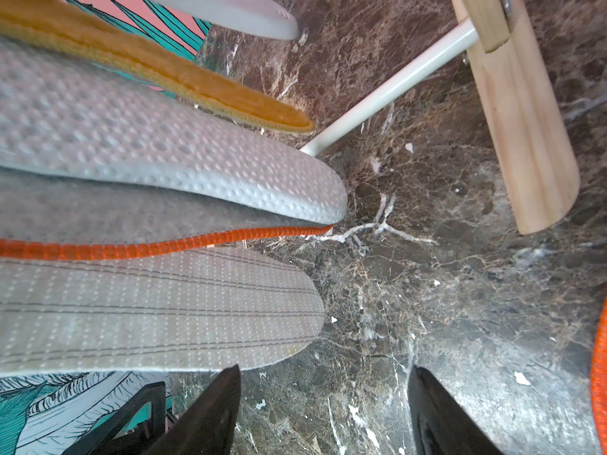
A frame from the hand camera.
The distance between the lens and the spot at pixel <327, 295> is 260 mm.
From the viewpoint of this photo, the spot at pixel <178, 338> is 139 mm away.
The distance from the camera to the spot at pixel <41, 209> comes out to 103 mm.
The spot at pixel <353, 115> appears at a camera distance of 202 mm.
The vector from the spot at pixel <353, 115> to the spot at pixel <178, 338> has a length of 185 mm.
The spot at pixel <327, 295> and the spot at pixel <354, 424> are 115 mm apart.
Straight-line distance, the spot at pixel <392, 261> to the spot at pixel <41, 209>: 202 mm.
